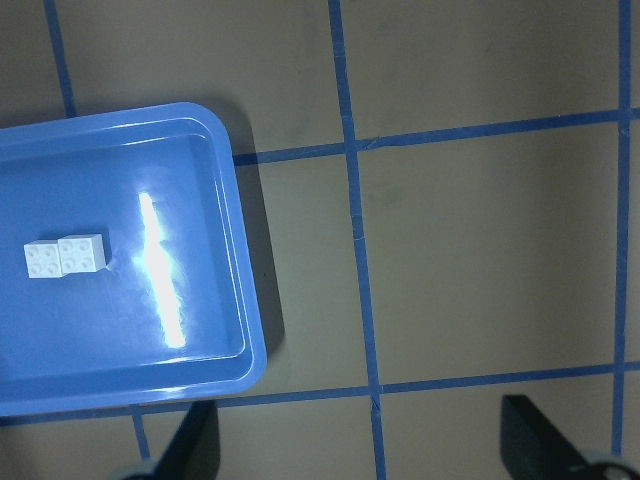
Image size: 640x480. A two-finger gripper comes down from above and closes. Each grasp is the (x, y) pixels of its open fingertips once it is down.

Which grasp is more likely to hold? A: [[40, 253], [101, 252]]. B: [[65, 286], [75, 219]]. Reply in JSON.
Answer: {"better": "B", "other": "too_narrow"}

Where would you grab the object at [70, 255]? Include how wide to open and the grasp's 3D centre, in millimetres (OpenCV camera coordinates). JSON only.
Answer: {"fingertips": [[64, 223], [75, 282]], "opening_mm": 57, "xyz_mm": [-239, 13, 440]}

